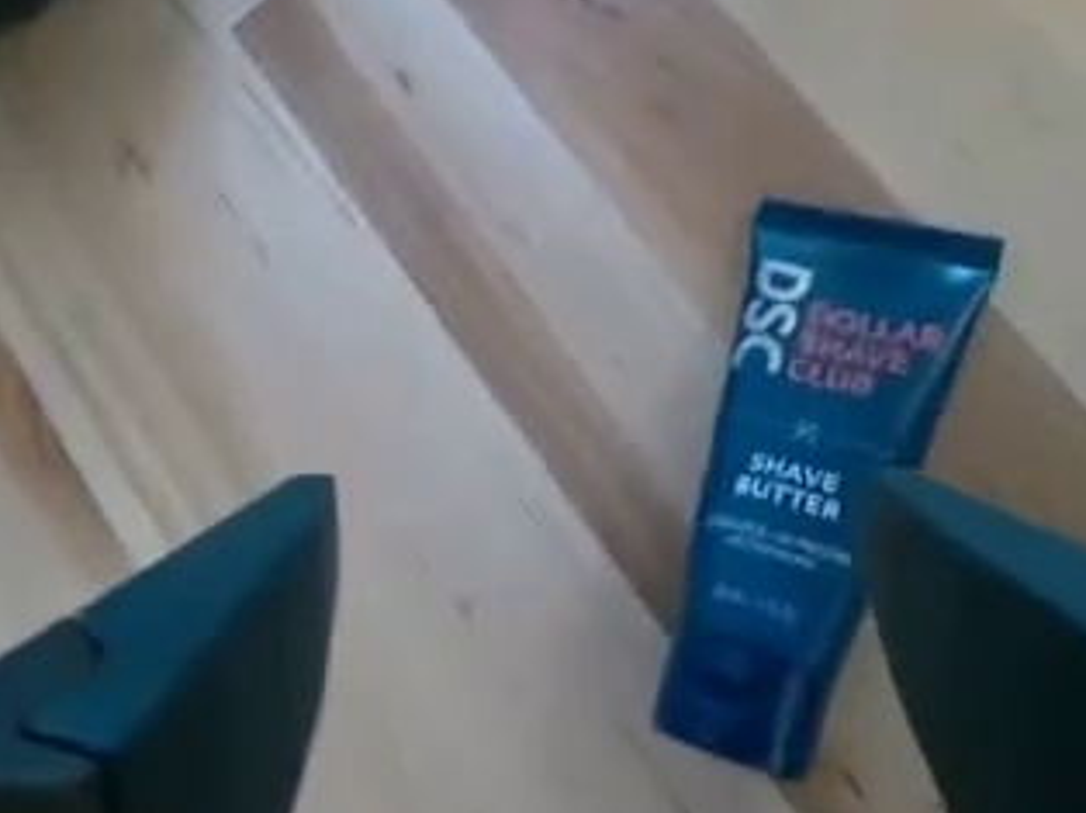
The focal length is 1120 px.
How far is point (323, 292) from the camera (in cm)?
24.7
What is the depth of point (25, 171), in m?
0.28
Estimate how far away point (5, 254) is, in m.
0.27
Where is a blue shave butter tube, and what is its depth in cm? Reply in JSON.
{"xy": [873, 285], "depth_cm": 20.7}
